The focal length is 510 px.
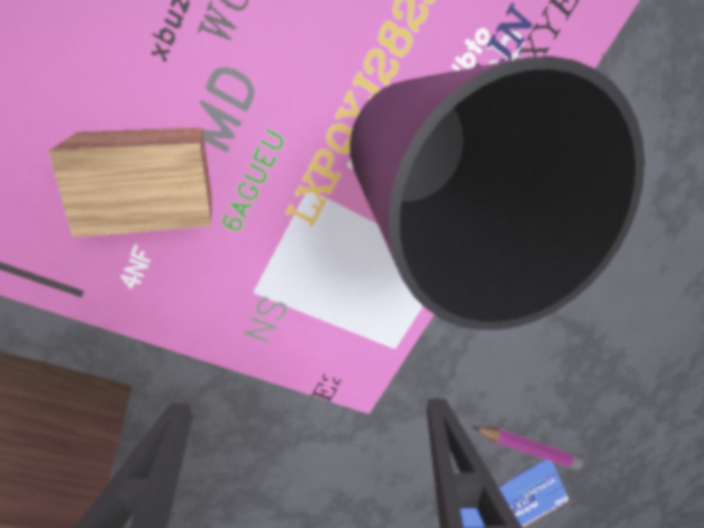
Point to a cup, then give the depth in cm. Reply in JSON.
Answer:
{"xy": [501, 185], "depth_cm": 21.0}

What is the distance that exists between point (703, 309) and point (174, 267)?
0.32 metres

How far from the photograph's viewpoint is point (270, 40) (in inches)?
8.13

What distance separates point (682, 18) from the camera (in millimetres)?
244

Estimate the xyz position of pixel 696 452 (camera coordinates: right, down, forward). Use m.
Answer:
(0.266, 0.146, 0.381)

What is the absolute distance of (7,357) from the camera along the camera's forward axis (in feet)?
0.75

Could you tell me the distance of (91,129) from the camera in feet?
0.67

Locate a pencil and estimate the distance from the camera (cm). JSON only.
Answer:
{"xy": [531, 447], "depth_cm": 32.1}

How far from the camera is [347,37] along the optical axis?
0.21 m

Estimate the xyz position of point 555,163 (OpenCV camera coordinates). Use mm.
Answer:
(72, -35, 181)

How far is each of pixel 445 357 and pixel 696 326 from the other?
0.17 m

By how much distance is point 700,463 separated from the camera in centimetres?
38.8

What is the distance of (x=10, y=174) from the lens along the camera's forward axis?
0.667ft

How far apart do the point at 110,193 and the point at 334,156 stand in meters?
0.09

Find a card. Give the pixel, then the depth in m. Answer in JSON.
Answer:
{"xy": [528, 495], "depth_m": 0.353}

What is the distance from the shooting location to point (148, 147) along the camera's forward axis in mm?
175

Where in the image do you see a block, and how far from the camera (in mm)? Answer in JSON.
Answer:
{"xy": [134, 180], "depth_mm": 178}
